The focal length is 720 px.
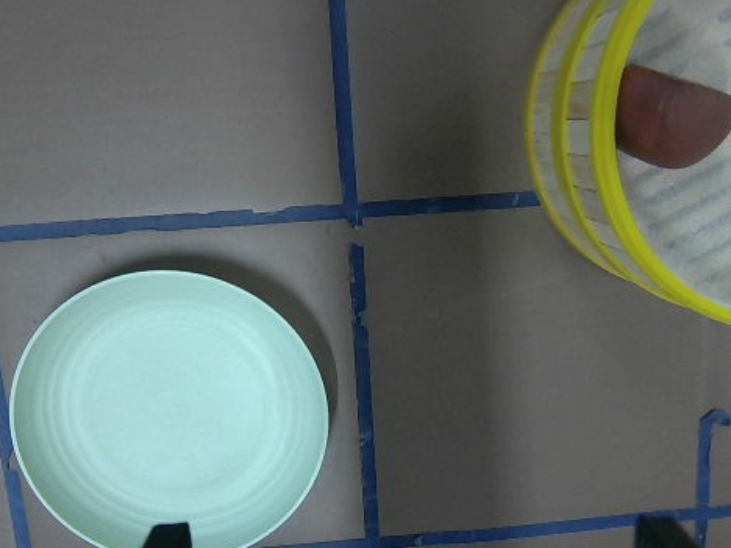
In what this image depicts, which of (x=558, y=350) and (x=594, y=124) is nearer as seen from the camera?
(x=594, y=124)

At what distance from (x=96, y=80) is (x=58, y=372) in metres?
0.185

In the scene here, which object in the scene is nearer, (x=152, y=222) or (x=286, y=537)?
(x=152, y=222)

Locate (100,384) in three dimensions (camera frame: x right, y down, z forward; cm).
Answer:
(-17.3, 7.3, 47.0)

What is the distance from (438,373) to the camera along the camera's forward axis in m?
0.493

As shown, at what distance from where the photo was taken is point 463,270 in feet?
1.574

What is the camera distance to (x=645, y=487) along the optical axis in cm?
52.3

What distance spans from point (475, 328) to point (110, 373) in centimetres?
24.3

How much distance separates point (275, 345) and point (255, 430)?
0.206ft

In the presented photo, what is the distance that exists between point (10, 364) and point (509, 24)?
1.268 feet

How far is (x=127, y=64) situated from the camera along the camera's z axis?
17.18 inches

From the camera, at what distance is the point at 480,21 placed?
0.448 metres

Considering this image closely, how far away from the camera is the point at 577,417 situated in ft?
1.665

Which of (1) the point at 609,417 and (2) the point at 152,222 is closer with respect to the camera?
(2) the point at 152,222

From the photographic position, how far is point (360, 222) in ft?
1.533

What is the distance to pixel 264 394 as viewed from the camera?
480 mm

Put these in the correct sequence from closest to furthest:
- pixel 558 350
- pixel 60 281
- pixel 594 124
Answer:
1. pixel 594 124
2. pixel 60 281
3. pixel 558 350

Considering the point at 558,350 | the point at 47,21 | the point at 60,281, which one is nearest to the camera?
the point at 47,21

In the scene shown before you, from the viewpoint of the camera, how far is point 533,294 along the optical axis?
19.17 inches

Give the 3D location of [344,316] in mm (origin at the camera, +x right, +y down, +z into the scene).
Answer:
(-14, 28, 480)

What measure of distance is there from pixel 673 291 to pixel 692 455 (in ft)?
0.652

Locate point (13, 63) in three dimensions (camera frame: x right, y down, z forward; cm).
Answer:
(-21.1, -12.6, 43.1)

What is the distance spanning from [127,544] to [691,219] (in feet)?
1.331
